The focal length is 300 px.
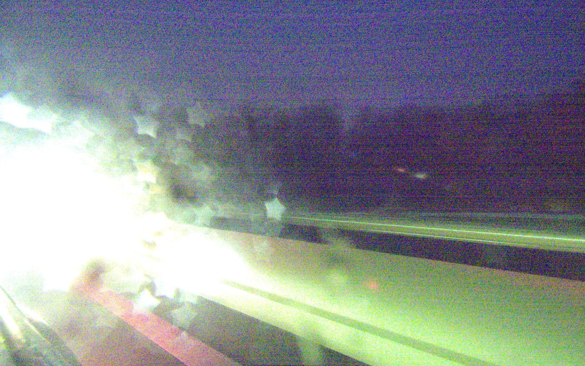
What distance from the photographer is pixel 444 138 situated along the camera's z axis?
35698 millimetres

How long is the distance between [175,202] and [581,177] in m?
57.6

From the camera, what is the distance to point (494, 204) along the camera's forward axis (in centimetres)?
2706

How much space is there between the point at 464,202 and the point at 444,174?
25.3 feet

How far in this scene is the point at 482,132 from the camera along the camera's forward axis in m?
33.9

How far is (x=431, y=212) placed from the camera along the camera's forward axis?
2797cm

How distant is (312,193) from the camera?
141 feet

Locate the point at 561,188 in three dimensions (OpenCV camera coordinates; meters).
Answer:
(23.49, 0.53, 26.04)

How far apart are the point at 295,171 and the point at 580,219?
102 ft

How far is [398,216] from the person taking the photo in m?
29.2

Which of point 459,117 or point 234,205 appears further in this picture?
point 234,205

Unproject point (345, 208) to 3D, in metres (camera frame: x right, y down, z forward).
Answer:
(7.00, 3.20, 37.22)

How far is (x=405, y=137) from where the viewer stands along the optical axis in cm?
4041

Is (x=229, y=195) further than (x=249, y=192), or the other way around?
(x=229, y=195)

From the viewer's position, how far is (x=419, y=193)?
3444 cm

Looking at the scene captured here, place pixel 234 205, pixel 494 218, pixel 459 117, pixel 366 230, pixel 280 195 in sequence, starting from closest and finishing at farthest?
pixel 366 230 → pixel 494 218 → pixel 459 117 → pixel 280 195 → pixel 234 205

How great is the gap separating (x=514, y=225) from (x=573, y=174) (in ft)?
45.5

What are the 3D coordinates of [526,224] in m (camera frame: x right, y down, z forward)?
(17.91, 3.07, 22.82)

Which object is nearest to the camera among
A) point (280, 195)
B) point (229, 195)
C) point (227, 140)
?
point (280, 195)

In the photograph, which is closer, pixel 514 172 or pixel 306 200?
pixel 514 172

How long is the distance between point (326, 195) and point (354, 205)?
5.08 m

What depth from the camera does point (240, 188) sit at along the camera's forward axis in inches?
2112

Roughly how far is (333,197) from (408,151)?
11.8m
